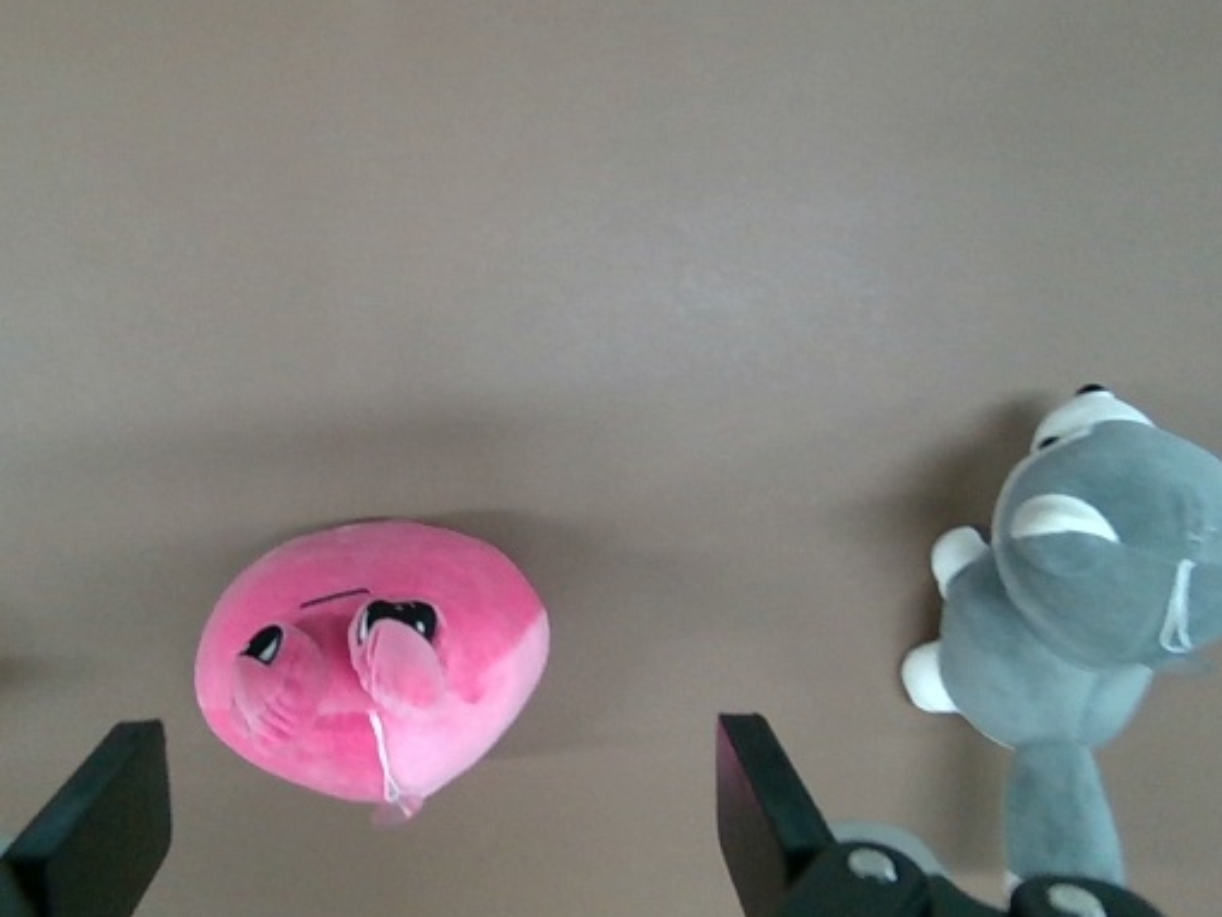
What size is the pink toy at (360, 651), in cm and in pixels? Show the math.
Actual size ≈ 16.5 cm
Edge pixels: (223, 595), (517, 715)
Size in pixels = √((517 − 223)² + (715 − 595)²) = 318 px
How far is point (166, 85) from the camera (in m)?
0.575
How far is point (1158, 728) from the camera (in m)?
0.553
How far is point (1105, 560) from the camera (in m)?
0.408
